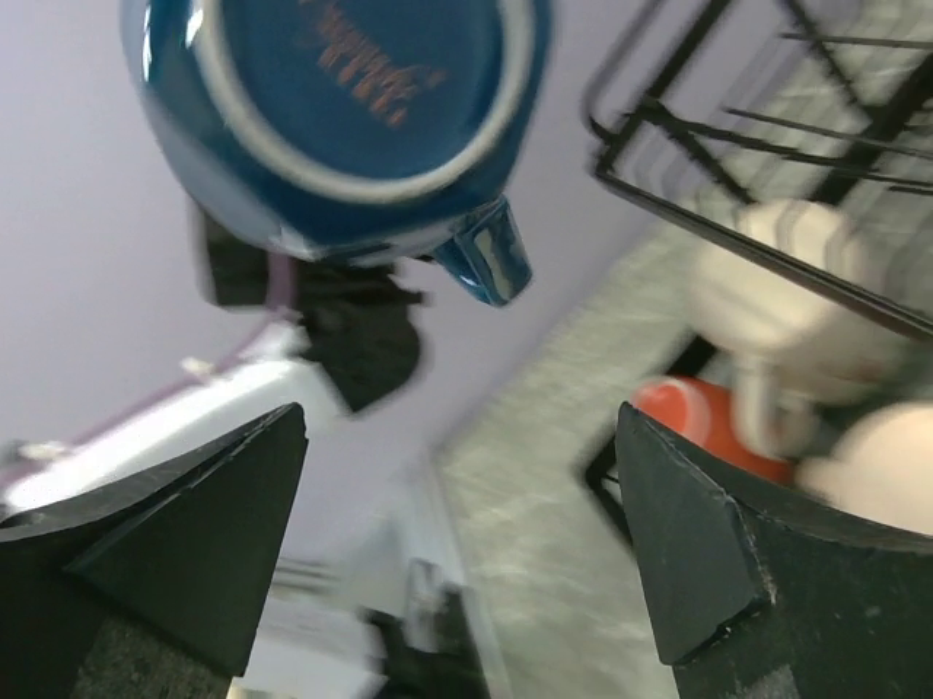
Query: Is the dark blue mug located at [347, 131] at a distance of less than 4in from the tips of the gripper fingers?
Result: yes
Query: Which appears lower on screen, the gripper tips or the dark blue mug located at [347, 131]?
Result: the gripper tips
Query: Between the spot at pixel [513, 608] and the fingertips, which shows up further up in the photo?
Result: the fingertips
